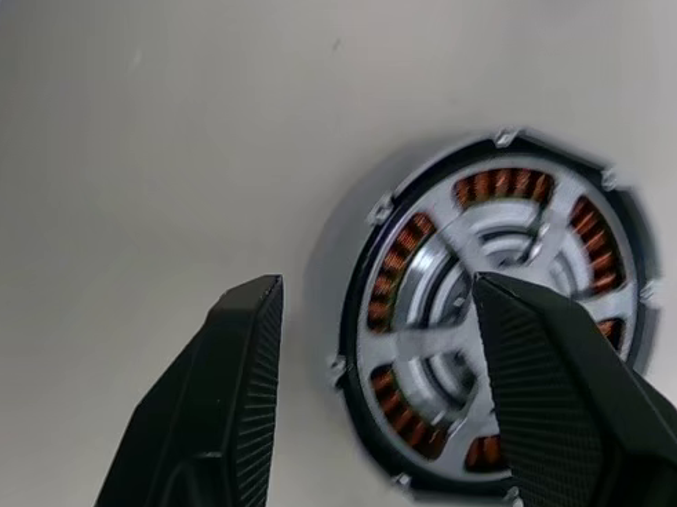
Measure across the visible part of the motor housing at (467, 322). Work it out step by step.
Physical size ≈ 9.2 cm
Edges: (353, 425), (621, 186)
Size in pixels = √((621 − 353)² + (425 − 186)²) = 359 px
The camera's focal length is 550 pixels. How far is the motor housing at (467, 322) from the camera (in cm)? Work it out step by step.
Depth = focal length × physical size / size in pixels = 550 × 9.2 / 359 = 14.1 cm
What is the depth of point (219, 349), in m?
0.072
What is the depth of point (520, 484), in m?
0.082
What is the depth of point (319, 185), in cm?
14.6
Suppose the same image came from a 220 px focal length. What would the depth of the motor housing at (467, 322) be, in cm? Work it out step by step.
Depth = focal length × physical size / size in pixels = 220 × 9.2 / 359 = 5.6 cm
